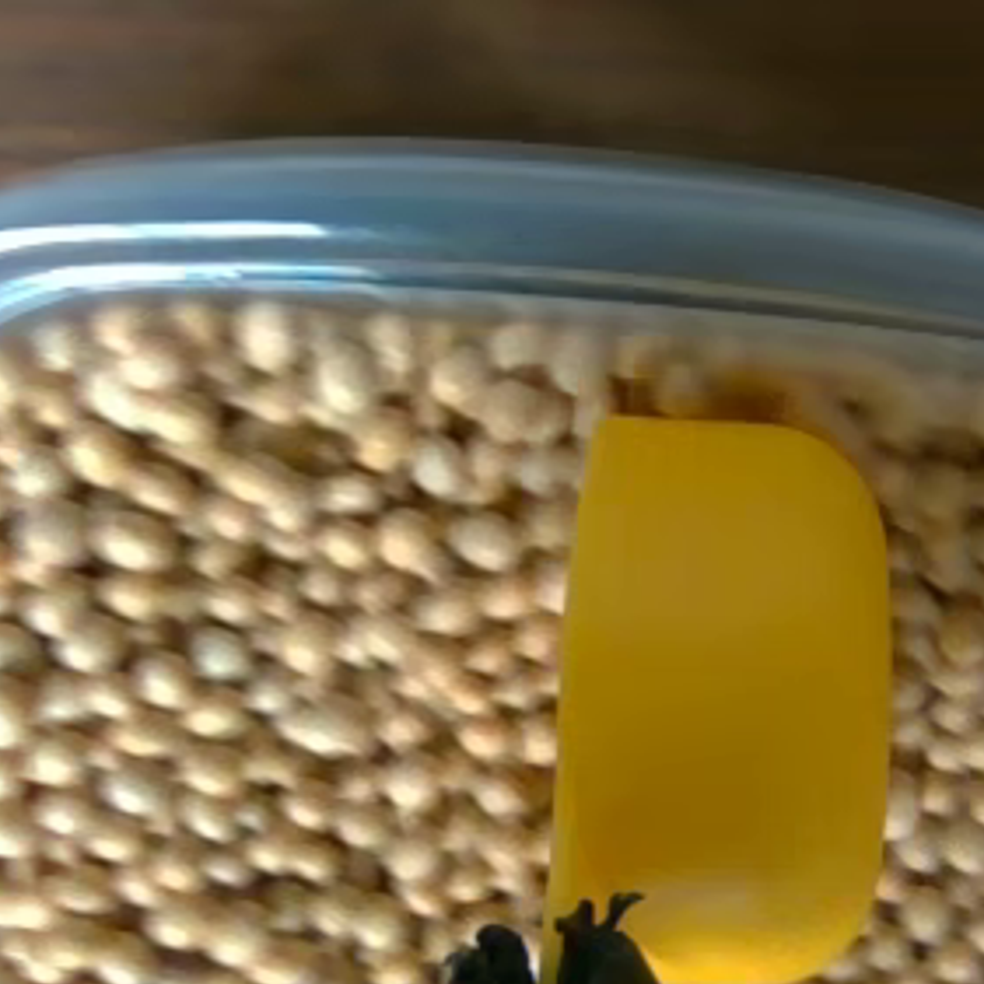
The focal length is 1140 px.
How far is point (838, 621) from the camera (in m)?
0.115
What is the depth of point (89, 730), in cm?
12.9
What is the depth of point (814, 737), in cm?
11.3
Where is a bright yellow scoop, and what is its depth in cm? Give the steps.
Pixel: (719, 782)
Edge pixels: (562, 698), (888, 713)
Size in pixels = sqrt((888 - 562)^2 + (713 - 698)^2) = 326 px
True size ≈ 3.3 cm
Distance = focal length * true size / size in pixels = 1140 * 3.3 / 326 = 11.5 cm
